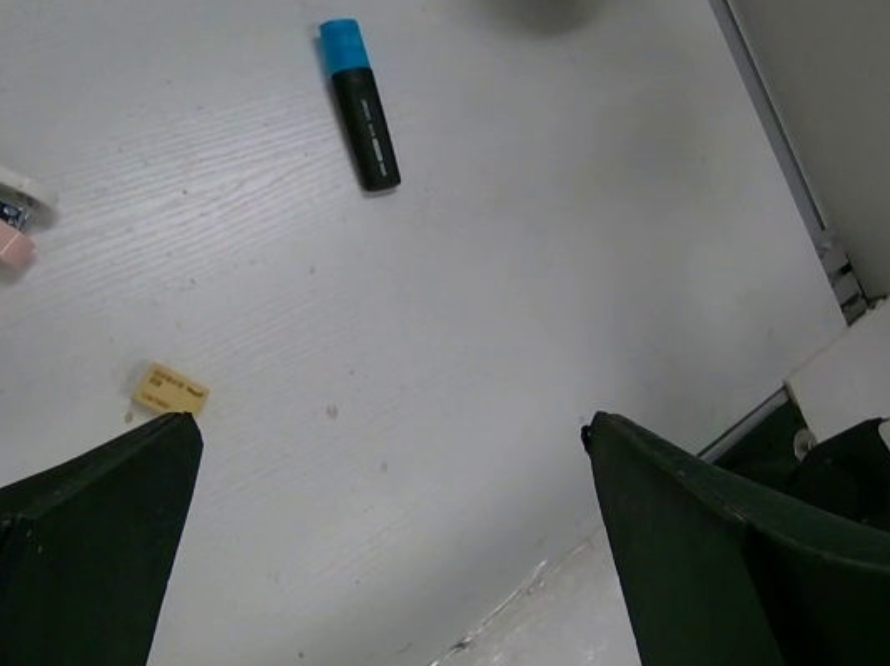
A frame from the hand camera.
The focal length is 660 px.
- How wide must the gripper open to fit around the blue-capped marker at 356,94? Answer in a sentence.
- From the image, the width of the blue-capped marker at 356,94 is estimated at 2.6 centimetres.
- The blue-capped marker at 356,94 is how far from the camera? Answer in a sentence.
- Along the camera's viewing axis, the blue-capped marker at 356,94 is 39.4 centimetres out.
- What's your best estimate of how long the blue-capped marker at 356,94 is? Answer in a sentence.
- At its longest, the blue-capped marker at 356,94 measures roughly 10.5 centimetres.
